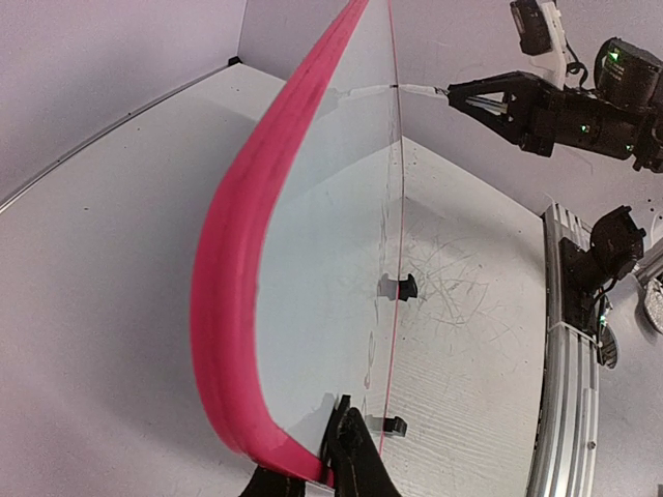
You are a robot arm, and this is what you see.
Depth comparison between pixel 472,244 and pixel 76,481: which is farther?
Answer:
Pixel 472,244, it's more distant.
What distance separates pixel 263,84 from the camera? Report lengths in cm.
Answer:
It's about 63 cm away.
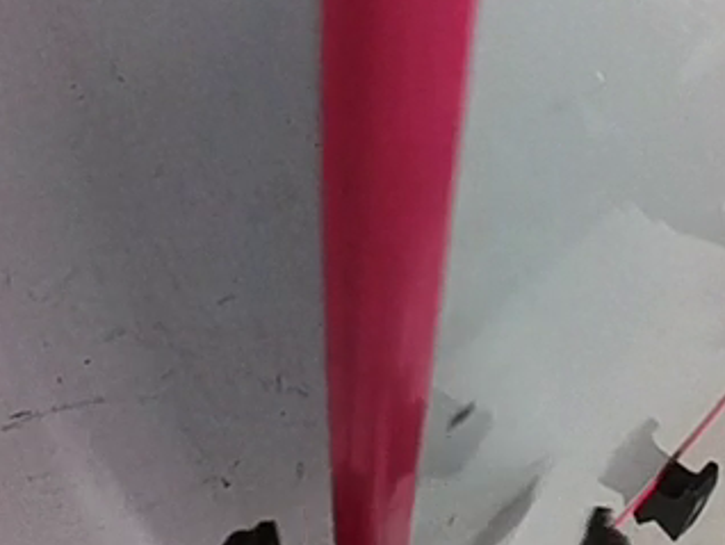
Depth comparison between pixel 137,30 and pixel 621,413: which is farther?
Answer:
Pixel 621,413, it's more distant.
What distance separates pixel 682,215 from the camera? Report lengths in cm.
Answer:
It's about 29 cm away.
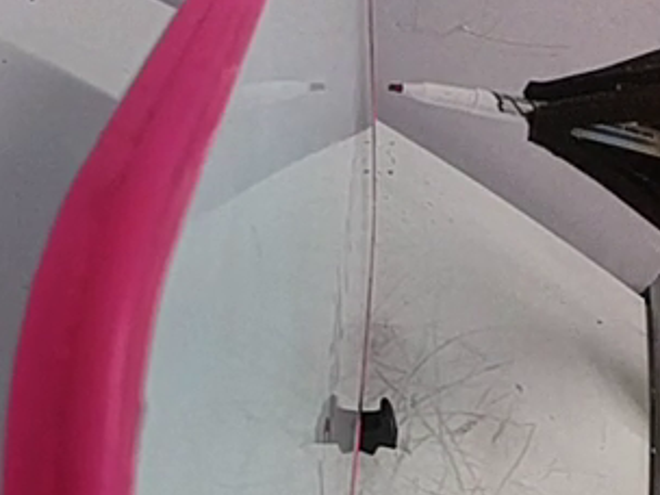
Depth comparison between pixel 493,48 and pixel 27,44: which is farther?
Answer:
Pixel 493,48, it's more distant.
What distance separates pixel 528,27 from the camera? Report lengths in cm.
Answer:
It's about 64 cm away.
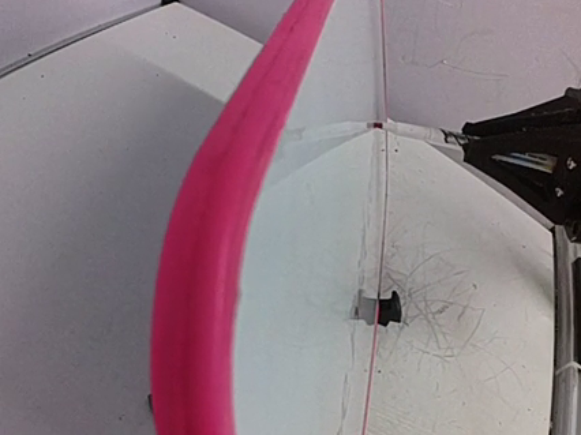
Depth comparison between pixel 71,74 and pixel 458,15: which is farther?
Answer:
Pixel 458,15, it's more distant.
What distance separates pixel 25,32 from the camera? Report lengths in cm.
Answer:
It's about 47 cm away.
